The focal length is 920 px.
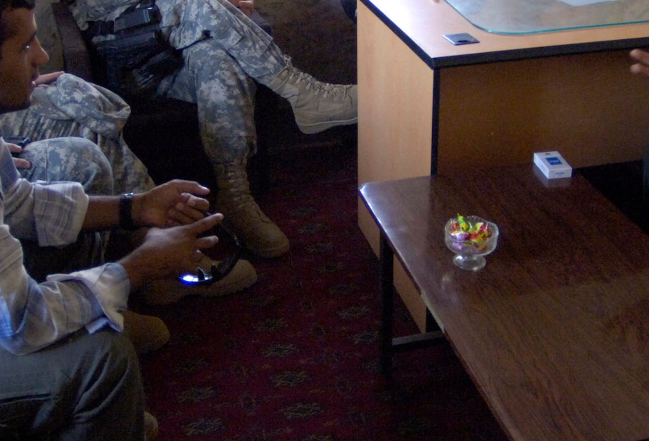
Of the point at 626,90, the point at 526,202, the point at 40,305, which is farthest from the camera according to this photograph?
the point at 626,90

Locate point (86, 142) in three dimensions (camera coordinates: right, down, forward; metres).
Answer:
(-0.59, -0.20, 2.29)

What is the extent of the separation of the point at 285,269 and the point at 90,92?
2.36 ft

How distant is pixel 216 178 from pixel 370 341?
0.75m

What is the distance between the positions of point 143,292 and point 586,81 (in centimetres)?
125

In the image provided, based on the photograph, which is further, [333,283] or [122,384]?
[333,283]

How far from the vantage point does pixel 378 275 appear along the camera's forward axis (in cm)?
257

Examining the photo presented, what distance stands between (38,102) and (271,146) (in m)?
1.09

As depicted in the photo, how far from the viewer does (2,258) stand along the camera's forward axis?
1.34m

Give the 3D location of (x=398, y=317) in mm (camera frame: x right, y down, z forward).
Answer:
(189, 243, 2386)

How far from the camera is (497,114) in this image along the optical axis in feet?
6.89

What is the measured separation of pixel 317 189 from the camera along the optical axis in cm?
305

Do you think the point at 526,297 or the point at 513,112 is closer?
the point at 526,297

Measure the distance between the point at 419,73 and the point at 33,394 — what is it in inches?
42.4

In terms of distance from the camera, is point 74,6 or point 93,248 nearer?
point 93,248

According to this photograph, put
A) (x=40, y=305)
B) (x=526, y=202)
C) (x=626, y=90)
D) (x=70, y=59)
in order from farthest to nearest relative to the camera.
(x=70, y=59), (x=626, y=90), (x=526, y=202), (x=40, y=305)

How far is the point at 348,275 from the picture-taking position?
256cm

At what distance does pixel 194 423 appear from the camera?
6.75ft

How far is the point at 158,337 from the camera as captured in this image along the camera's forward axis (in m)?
2.27

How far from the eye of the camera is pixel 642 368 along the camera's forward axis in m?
1.38

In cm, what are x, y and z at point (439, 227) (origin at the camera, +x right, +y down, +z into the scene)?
(22, 1, 176)

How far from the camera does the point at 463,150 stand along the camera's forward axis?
6.91 ft

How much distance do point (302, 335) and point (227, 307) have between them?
24 cm
